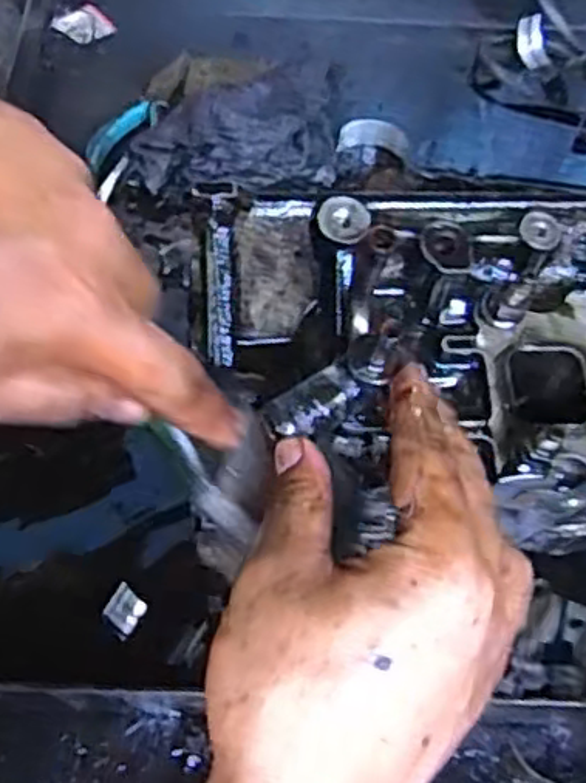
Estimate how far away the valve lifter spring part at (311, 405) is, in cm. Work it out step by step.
Edges: (271, 432), (355, 381)
Actual size ≈ 3.5 cm
Size in the image = √((355 − 271)² + (432 − 381)²) = 98 px
Focal length ≈ 910 px
Distance from the camera = focal length × actual size / size in the image = 910 × 3.5 / 98 = 32.5 cm
